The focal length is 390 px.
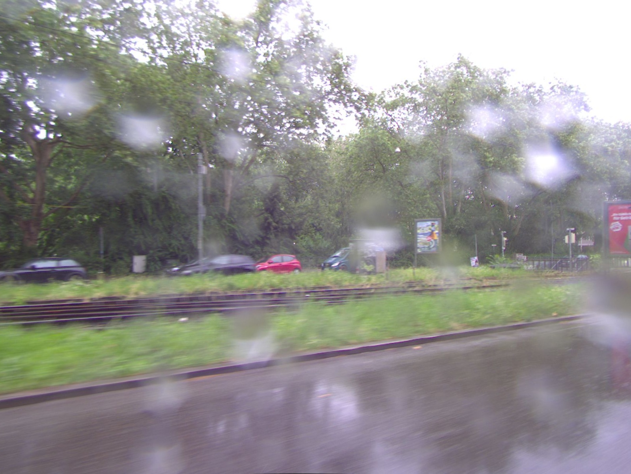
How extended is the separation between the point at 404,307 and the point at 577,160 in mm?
41416

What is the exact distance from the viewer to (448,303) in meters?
8.51

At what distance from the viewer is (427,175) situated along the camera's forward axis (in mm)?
46160

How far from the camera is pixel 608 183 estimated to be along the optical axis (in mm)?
48273

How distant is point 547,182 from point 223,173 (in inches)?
1422

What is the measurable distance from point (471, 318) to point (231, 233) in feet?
78.3

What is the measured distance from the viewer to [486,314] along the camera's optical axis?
779 cm

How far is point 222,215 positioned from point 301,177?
6610mm

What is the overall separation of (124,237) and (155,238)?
197 centimetres

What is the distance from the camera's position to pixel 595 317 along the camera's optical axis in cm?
913

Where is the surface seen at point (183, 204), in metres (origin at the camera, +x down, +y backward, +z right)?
(-2.23, -27.24, -9.36)

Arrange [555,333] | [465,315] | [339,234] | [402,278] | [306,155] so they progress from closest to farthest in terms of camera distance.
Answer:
[465,315], [555,333], [402,278], [306,155], [339,234]

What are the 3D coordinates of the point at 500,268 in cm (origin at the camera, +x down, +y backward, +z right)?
(181, -2377, 1110)

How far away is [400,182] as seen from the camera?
4356cm

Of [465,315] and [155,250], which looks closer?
[465,315]

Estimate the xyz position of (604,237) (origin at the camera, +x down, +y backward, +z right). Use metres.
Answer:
(0.03, -14.31, 10.35)

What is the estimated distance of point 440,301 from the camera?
839 cm

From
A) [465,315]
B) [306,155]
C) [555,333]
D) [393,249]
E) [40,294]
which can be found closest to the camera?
[465,315]

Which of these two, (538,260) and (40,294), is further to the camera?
(538,260)

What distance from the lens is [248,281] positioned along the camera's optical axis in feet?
48.2

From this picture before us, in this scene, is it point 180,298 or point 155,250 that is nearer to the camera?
point 180,298

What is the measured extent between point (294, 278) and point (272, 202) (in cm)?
1584

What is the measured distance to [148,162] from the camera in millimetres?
21993
